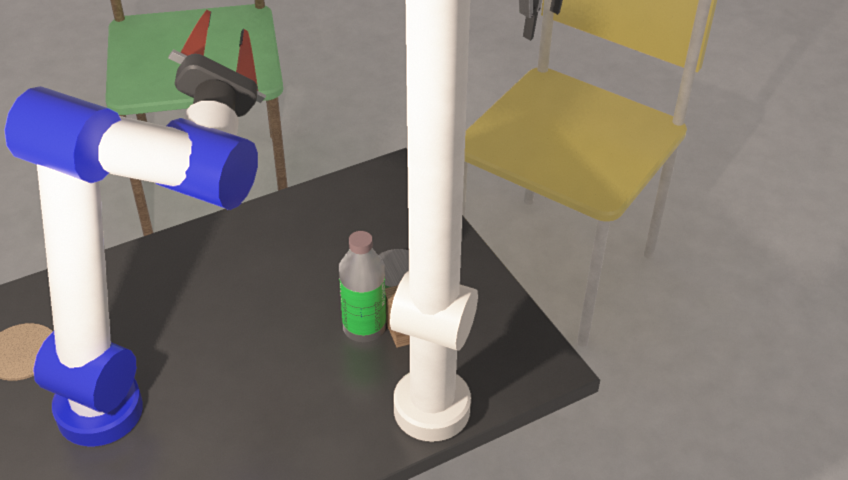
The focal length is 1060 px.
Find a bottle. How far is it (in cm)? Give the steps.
Location: (362, 290)
Edges: (340, 287), (384, 285)
Size in pixels = √((384 − 340)² + (287 − 285)²) = 44 px
True size ≈ 5.8 cm
Distance = focal length × true size ÷ size in pixels = 1060 × 5.8 ÷ 44 = 139.7 cm
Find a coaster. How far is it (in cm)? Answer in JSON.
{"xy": [20, 350], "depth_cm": 145.1}
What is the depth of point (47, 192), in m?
1.153
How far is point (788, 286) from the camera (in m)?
2.836
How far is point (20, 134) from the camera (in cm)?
111.5
